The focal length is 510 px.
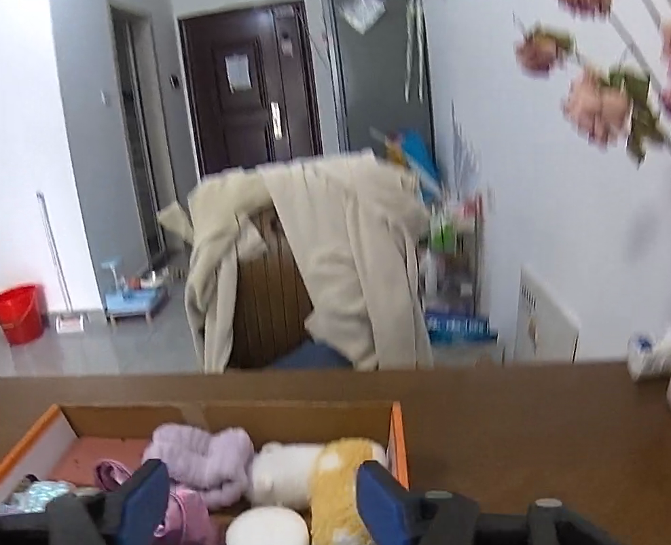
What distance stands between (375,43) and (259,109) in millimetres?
2057

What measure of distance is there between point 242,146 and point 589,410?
177.52 inches

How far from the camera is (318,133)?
4.585 m

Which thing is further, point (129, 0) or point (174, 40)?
point (174, 40)

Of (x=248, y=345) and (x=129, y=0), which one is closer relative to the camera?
(x=248, y=345)

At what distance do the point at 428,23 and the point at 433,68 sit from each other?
10.33 inches

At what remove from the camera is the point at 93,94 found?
277.8 centimetres

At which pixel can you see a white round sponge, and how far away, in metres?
[266,534], 0.321 metres

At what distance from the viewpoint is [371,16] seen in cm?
266.3

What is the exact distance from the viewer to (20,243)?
8.663 feet

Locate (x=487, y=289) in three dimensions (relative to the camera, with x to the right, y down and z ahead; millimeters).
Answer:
(581, 53, 1872)

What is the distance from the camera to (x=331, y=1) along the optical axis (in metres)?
2.645

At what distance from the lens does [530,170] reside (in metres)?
1.315

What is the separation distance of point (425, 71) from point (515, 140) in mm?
1545

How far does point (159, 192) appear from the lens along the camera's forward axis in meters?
3.975

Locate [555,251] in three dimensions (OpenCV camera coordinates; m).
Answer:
(0.547, -0.066, 1.175)

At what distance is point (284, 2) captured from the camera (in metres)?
4.179

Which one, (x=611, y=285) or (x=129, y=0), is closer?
(x=611, y=285)
